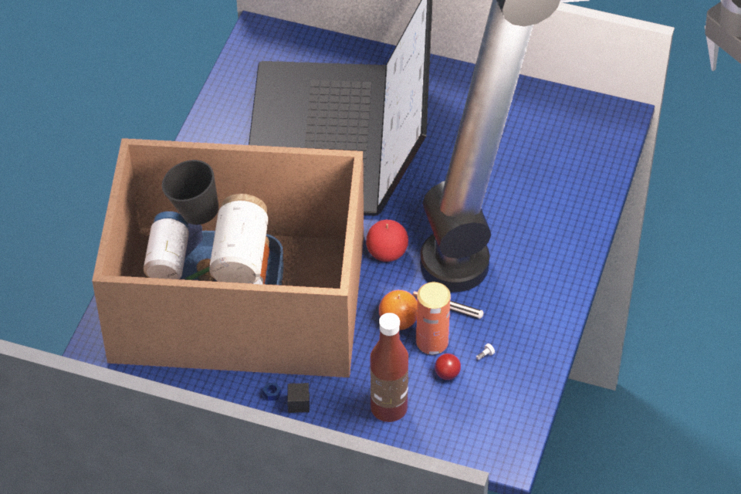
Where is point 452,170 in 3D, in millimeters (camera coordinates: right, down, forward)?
(132, -123, 3184)

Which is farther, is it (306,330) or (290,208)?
(290,208)

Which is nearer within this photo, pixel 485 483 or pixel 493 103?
pixel 485 483

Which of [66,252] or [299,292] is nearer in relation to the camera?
[299,292]

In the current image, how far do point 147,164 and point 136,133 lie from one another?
1.520 meters

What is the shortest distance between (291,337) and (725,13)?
85.0cm

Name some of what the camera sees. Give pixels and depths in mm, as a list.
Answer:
- can [433, 318]: 3194 mm
- jar [239, 240]: 3149 mm

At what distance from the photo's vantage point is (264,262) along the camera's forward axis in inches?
131.34

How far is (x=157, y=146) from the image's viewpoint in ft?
10.742

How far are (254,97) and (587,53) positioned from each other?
611 mm

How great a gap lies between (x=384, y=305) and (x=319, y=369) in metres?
0.153

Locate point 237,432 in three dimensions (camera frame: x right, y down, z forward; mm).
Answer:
(-169, 235, 2516)

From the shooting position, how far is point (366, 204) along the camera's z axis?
3464mm

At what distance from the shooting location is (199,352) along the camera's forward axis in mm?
3224

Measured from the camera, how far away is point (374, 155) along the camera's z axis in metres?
3.536

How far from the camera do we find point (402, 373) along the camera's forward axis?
3.102 metres

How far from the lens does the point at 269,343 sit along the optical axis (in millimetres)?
3191

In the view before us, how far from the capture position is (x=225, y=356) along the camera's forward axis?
322.7cm
